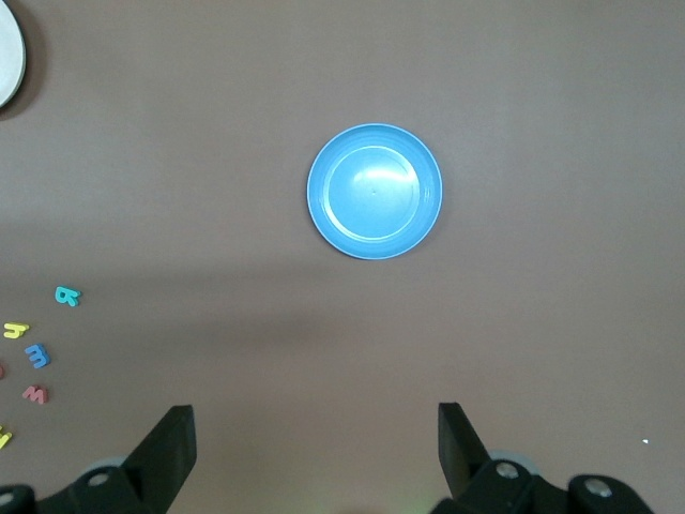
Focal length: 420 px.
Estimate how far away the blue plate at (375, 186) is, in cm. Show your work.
Real size: about 19.5 cm
Edges: (374, 124), (374, 258)
Apparent size = 258 - 124 = 134 px
Distance = focal length * real size / apparent size = 420 * 19.5 / 134 = 61.1 cm
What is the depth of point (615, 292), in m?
0.639
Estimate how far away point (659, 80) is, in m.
0.595
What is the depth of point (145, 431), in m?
0.689
